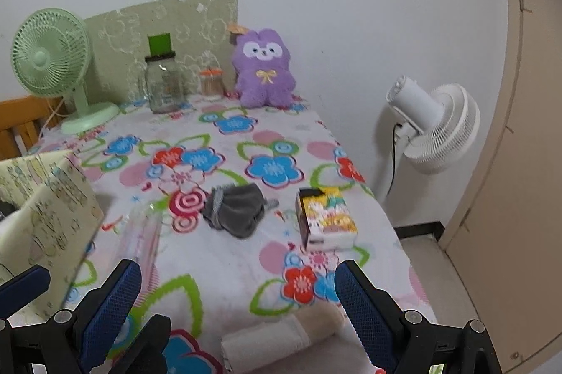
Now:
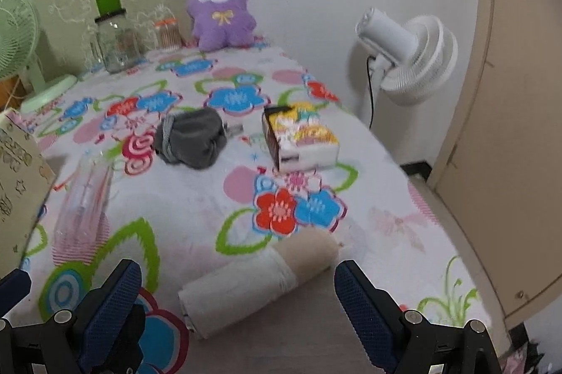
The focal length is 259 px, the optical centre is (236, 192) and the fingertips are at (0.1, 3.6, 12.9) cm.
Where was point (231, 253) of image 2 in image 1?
[261, 314]
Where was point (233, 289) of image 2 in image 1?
[262, 343]
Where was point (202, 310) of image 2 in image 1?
[238, 356]
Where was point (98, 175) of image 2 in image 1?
[150, 228]
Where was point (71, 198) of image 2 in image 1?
[125, 246]
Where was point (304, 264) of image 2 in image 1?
[316, 329]
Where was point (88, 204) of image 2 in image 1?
[142, 255]
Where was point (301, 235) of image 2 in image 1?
[317, 306]
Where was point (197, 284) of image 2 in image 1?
[234, 337]
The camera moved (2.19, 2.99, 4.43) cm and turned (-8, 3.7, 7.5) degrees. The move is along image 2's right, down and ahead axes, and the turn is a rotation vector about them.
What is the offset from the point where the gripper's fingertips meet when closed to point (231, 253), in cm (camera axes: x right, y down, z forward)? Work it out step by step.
In image 1: (261, 314)
Lens distortion: too large to triangulate
Estimated depth ≈ 16.0 cm
Right of the camera ≈ -0.4 cm
Down from the camera ≈ 3.9 cm
Offset = (right, down, depth) - fingertips = (-0.4, 3.9, 16.0) - (0.1, 3.6, 12.9) = (-0.5, 0.3, 3.1) cm
Would the fingertips close on that exact spot? no
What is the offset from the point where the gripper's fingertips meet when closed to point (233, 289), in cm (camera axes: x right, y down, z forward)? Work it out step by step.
In image 1: (262, 343)
Lens distortion: too large to triangulate
Estimated depth ≈ 12.5 cm
Right of the camera ≈ -0.2 cm
Down from the camera ≈ 4.9 cm
Offset = (right, down, depth) - fingertips = (-0.2, 4.9, 12.5) - (0.1, 3.6, 12.9) = (-0.3, 1.3, -0.4) cm
Would the fingertips close on that exact spot? maybe
